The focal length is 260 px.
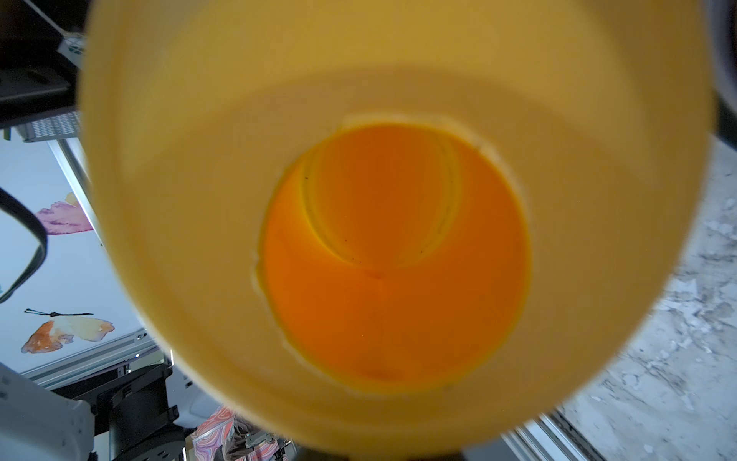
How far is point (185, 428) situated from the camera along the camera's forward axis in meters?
0.273

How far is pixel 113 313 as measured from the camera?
0.493m

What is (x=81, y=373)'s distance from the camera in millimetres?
485

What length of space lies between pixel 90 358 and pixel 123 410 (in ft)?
1.245

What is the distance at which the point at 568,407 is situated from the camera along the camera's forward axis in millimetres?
269

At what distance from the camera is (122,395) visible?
0.261m

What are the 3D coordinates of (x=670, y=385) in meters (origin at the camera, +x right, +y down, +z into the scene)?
(0.237, 0.115, 0.202)

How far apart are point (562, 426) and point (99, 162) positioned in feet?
1.357

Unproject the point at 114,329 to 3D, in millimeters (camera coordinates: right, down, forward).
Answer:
(-499, 183, 506)

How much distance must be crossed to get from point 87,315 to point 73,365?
9.5 cm

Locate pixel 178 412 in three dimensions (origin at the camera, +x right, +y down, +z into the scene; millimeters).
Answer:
(-198, 177, 269)

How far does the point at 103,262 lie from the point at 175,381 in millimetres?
341

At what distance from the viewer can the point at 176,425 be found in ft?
0.880

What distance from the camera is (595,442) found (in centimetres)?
25.6

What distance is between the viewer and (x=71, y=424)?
0.234m

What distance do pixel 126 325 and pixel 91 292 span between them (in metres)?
0.090

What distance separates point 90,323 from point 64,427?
35.4 cm

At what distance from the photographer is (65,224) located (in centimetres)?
41.7
